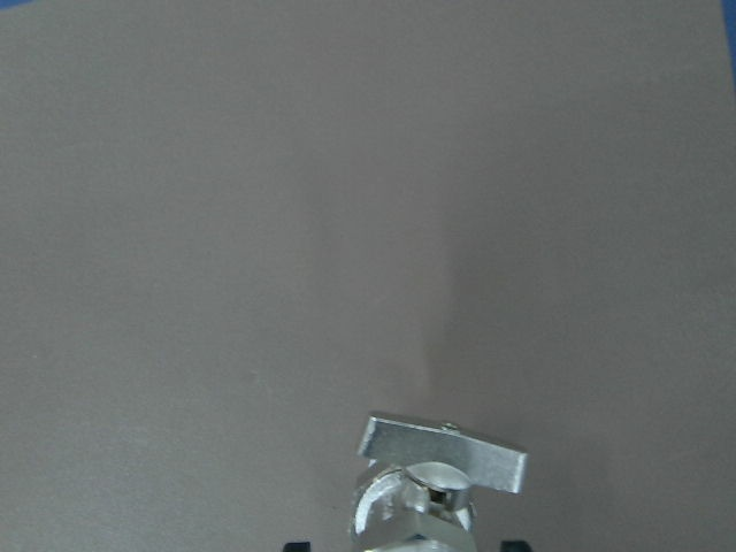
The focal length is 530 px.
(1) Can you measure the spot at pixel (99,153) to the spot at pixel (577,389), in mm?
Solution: About 206 mm.
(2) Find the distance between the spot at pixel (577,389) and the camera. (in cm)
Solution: About 21 cm.
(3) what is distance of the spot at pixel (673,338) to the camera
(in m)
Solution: About 0.20 m from the camera.
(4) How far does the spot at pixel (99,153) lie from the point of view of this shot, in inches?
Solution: The camera is 8 in from the spot at pixel (99,153).
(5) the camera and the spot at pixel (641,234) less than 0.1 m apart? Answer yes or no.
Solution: No
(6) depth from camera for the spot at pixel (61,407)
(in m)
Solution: Roughly 0.22 m from the viewpoint.
